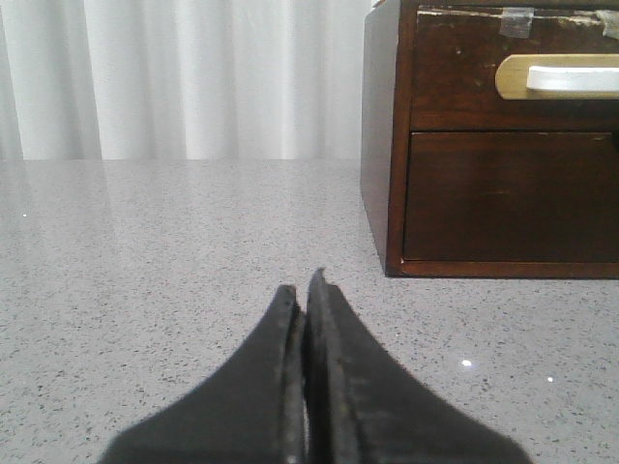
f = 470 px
**Question:** So how much further back is the spot at pixel [349, 155] than the drawer near [513, 78], then?
**Answer:** It's 46.7 cm deeper.

**Question:** Kindly provide the distance between the spot at pixel [248, 364] and the drawer near [513, 78].
**Answer:** roughly 30.7 cm

**Question:** If I'm looking through this camera, how far away is the spot at pixel [132, 22]?
**Answer:** Roughly 71.0 cm from the viewpoint.

**Question:** Verify: the spot at pixel [71, 408] has smaller depth from the camera than the spot at pixel [537, 122].
**Answer:** Yep

**Question:** Depth to the spot at pixel [248, 364], please.
**Answer:** 7.5 cm.

**Question:** From the camera, how far is the spot at pixel [256, 100]?
**Answer:** I'd estimate 75.0 cm.

**Question:** Now find how far the spot at pixel [256, 100] is from the spot at pixel [129, 14].
**Answer:** My estimate is 22.0 cm.

**Question:** Checking: how far is the spot at pixel [129, 14] from my camera right now?
**Answer:** Looks like 70.6 cm.

